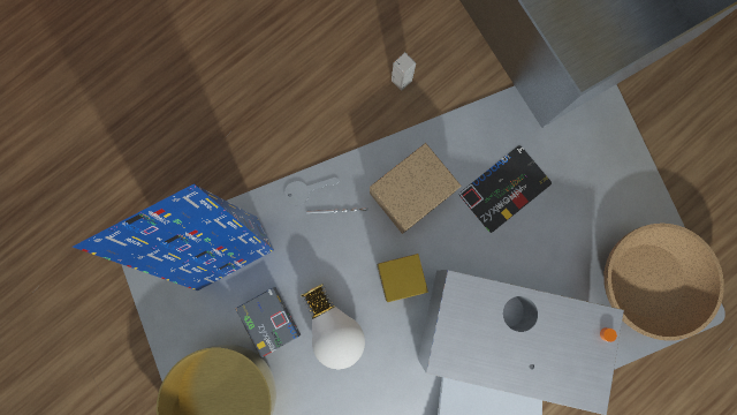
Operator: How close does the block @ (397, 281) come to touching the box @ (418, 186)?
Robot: 1 inch.
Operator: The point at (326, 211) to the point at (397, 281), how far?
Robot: 4 inches.
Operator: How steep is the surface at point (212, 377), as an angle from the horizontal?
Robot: 0°.
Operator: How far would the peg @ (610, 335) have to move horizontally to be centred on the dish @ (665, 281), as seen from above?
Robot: 4 inches.
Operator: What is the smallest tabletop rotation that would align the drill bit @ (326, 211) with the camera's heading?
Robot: 85°.
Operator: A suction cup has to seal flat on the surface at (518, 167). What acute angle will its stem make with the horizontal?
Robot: 90°.
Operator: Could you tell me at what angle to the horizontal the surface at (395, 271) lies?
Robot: 0°.
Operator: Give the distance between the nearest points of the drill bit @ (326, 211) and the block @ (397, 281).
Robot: 2 inches.
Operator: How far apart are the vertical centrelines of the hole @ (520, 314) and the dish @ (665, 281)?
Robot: 6 inches.
